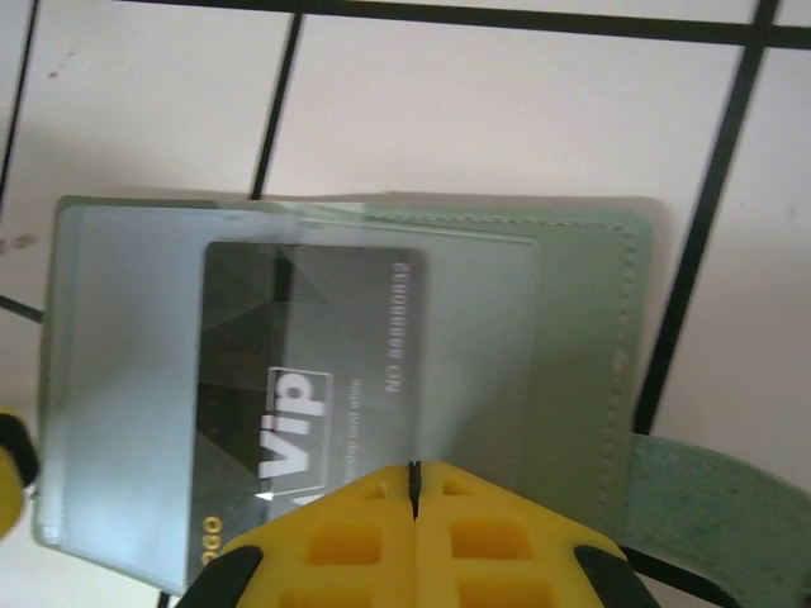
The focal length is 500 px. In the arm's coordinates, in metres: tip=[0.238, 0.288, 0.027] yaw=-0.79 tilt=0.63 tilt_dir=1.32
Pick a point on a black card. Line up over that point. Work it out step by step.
Black card: pixel (311, 328)
Where the gripper would land: (443, 471)
Gap right in the image ≈ -0.027 m
Gap up in the image ≈ 0.032 m
Image right, in the arm's axes = (cos(yaw), sin(yaw)) = (cos(-0.79), sin(-0.79)) = (0.704, -0.710)
Image up, in the arm's axes = (-sin(yaw), cos(yaw)) = (0.710, 0.704)
Move = gap right × image right + gap up × image up = -0.027 × (0.704, -0.710) + 0.032 × (0.710, 0.704) = (0.004, 0.042) m
Goal = tip + move = (0.238, 0.288) + (0.004, 0.042) = (0.242, 0.330) m
Distance to move = √(0.004² + 0.042²) = 0.042 m
Lined up already (within 0.02 m)? 0.042 ≥ 0.02, so no
